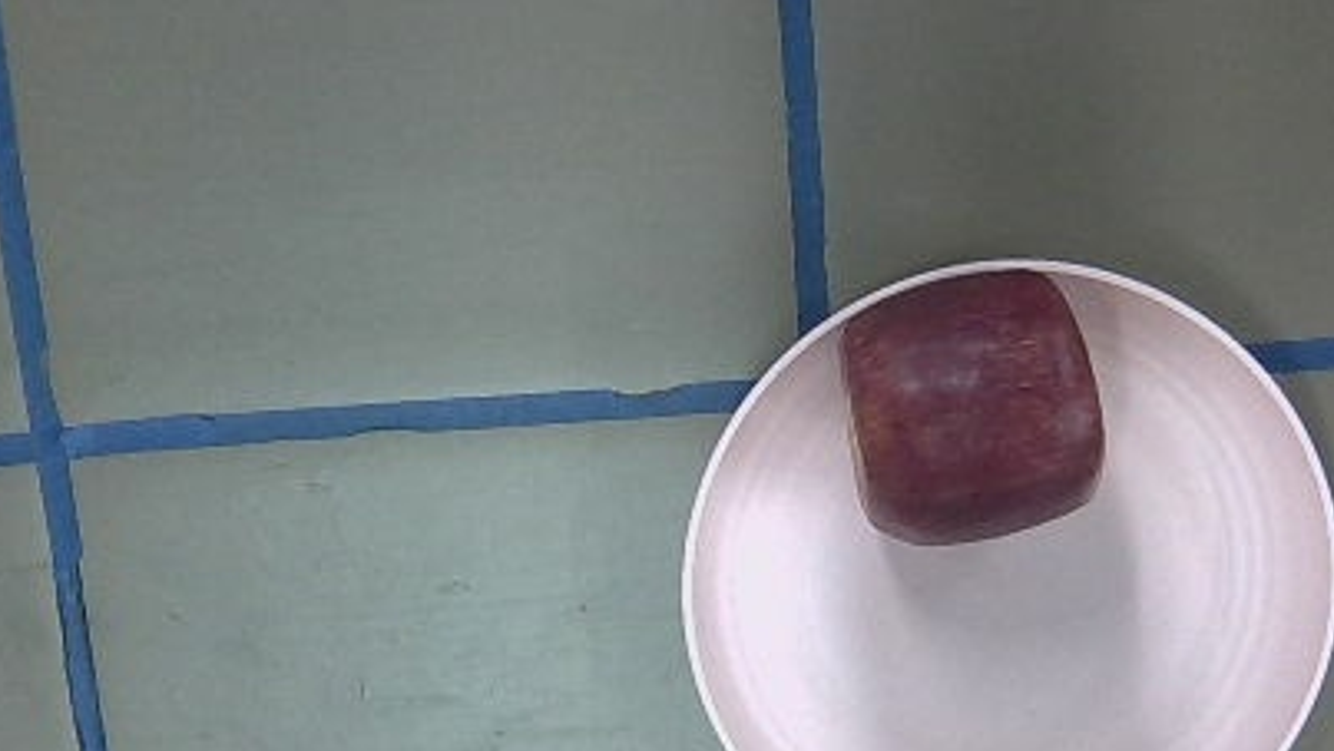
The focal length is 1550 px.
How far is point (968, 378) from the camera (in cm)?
39.8
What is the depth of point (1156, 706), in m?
0.492
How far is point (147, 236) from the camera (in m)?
0.467
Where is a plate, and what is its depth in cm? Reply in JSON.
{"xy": [1011, 719], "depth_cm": 49.3}
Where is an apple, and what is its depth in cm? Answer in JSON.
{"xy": [974, 401], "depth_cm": 39.7}
